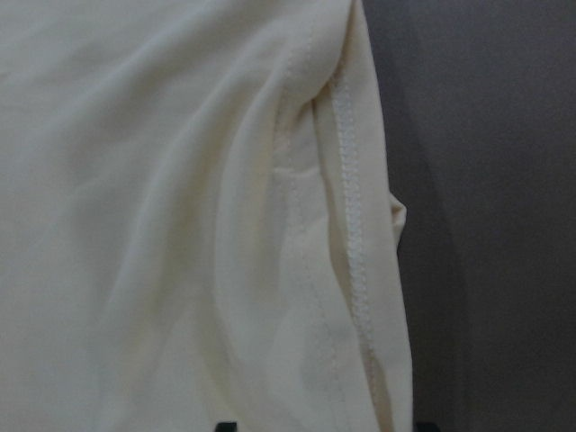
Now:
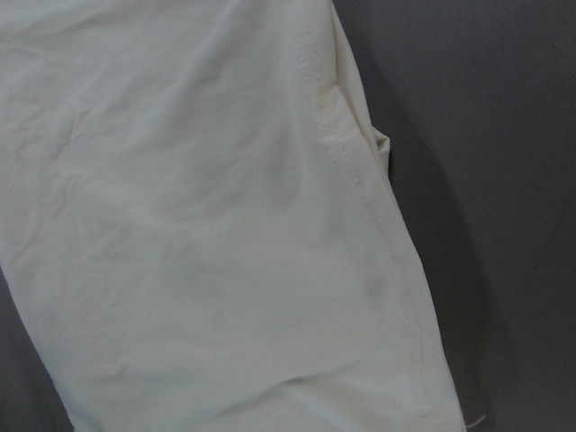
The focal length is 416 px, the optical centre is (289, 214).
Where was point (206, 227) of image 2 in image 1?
[137, 268]
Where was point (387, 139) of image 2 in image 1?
[403, 208]
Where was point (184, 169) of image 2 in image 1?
[122, 184]
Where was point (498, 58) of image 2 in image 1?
[560, 144]
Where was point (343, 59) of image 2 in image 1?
[368, 96]
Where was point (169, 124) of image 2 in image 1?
[116, 120]
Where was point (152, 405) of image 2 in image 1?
out of view
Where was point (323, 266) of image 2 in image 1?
[288, 357]
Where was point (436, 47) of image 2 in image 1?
[488, 110]
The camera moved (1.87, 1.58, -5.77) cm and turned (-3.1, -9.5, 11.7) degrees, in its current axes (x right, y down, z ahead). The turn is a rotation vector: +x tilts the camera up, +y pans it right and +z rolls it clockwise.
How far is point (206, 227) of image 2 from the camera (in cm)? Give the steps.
Same point in image 1: (137, 268)
Lens distortion: small
With the camera's turn undone = (137, 268) rotated by (3.1, 9.5, -11.7) degrees = (223, 265)
Parallax in y = 265 − 227 = 38 px
Pixels from centre = 265 − 214 = 51 px
Depth = (focal length × move down − pixels from centre × move ahead) / parallax = (416 × 1.58 − 51 × (-5.77)) / 38 = (657.28 − (-294.27)) / 38 = 951.55 / 38 = 25.0 cm
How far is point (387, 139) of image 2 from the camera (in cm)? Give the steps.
Same point in image 1: (403, 208)
Lens distortion: small
With the camera's turn undone = (403, 208) rotated by (3.1, 9.5, -11.7) degrees = (475, 153)
Parallax in x = 475 − 387 = 88 px
Pixels from centre = 475 − 289 = 186 px
Depth = (focal length × move right − pixels from centre × move ahead) / parallax = (416 × 1.87 − 186 × (-5.77)) / 88 = (777.92 − (-1073.22)) / 88 = 1851.14 / 88 = 21.0 cm
